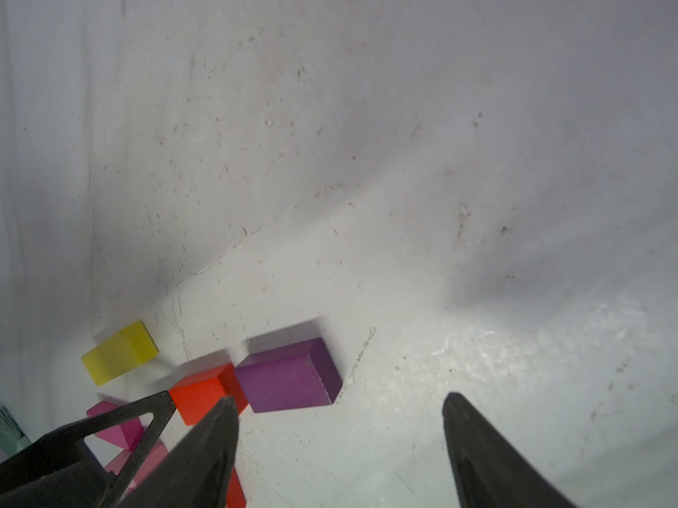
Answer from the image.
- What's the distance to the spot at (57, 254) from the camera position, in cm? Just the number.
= 25.0
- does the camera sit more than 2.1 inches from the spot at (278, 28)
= yes
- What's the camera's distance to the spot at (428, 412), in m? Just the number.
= 0.140
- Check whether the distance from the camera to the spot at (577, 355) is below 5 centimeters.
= no
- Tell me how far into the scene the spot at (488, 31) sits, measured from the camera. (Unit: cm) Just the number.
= 9.2
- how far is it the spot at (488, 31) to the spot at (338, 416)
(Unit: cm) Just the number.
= 17.7
